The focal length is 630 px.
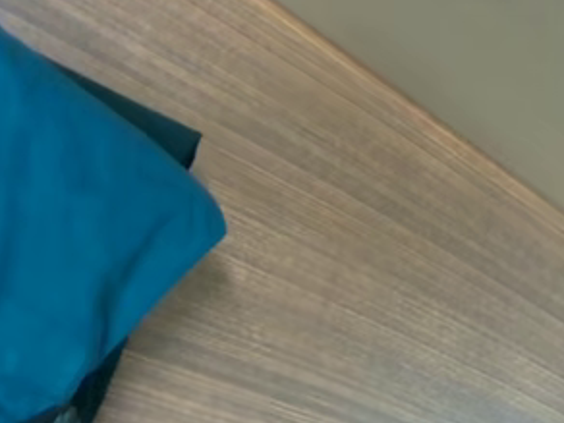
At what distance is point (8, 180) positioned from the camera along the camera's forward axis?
248mm

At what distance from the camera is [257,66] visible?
41.6 cm

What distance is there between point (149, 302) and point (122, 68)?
165 millimetres

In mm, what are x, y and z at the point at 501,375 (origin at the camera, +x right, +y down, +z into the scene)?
(157, 118, 428)

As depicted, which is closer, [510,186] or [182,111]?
[182,111]

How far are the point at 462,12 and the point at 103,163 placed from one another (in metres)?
0.235

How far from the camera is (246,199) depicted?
15.14 inches

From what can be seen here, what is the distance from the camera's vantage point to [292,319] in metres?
0.374

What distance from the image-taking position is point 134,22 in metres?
0.388

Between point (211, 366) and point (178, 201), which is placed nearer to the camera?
point (178, 201)

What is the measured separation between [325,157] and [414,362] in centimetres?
14.6

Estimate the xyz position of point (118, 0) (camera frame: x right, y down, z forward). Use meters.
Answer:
(-0.092, -0.123, 0.388)

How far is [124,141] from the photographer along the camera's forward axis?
0.275 metres

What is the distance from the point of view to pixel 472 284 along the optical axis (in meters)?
0.440

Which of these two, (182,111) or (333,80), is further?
(333,80)

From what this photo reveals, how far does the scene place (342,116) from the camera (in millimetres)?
433

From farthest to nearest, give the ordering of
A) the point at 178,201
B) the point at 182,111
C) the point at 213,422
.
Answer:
1. the point at 182,111
2. the point at 213,422
3. the point at 178,201

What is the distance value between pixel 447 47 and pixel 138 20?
192 mm

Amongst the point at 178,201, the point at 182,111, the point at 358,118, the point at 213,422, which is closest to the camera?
the point at 178,201

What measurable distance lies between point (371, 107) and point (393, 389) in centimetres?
19.6

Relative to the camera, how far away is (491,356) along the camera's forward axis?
16.84 inches

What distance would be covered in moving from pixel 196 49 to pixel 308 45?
8.1 centimetres

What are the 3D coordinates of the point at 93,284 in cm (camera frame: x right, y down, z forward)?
(-6.9, 2.8, 25.2)
